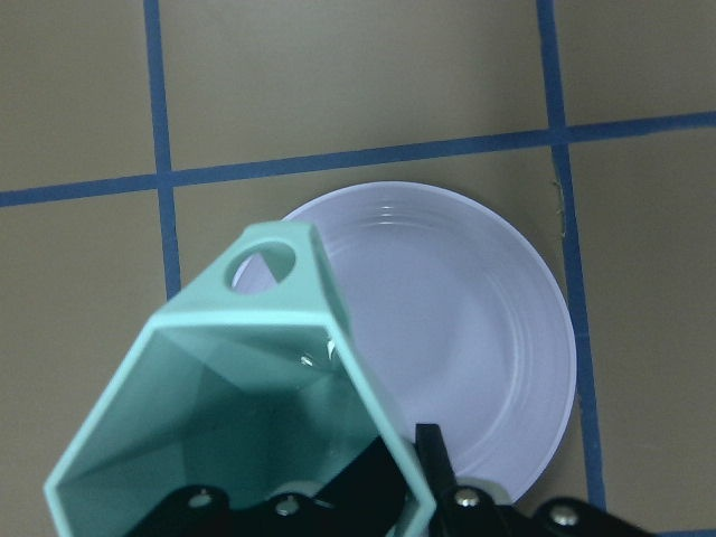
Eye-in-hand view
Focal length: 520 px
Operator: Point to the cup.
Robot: 228,385
